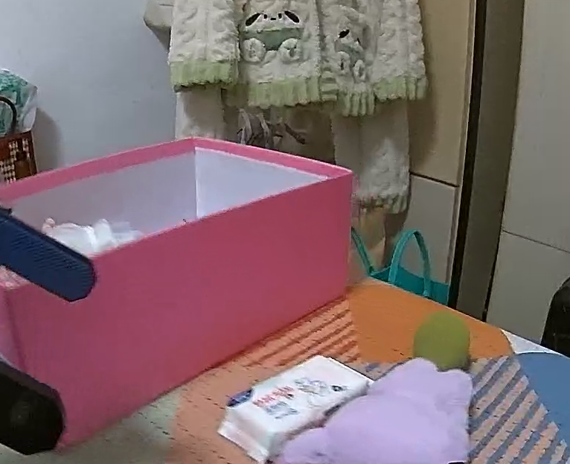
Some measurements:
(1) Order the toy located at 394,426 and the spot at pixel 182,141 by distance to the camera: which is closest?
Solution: The toy located at 394,426, by the look of it.
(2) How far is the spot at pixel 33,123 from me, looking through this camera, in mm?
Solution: Around 1401 millimeters.
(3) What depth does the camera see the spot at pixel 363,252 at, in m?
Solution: It's about 1.253 meters away.
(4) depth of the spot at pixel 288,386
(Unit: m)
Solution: I'd say 0.314 meters.
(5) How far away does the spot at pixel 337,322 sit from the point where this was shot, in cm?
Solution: The depth is 42.6 centimeters.
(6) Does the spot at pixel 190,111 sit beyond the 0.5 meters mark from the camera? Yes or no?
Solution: Yes
